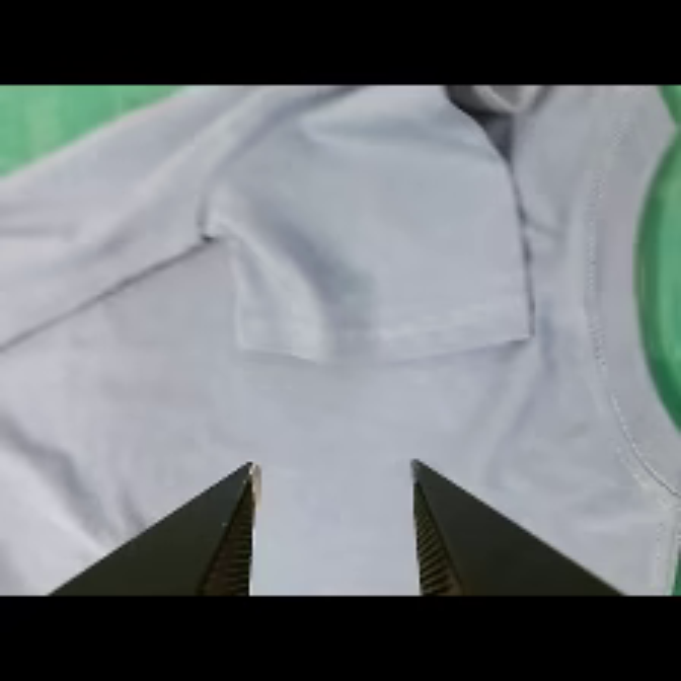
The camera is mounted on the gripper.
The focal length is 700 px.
point <424, 110> depth from viewpoint:
33.8 centimetres
depth reading for point <311, 481>:
39.3 centimetres
measured depth of point <396, 454>:
36.8 centimetres
camera proximity point <518, 335> vs point <114, 253>:
point <518, 335>
distance from point <424, 110> to point <396, 454>:
17.3 centimetres
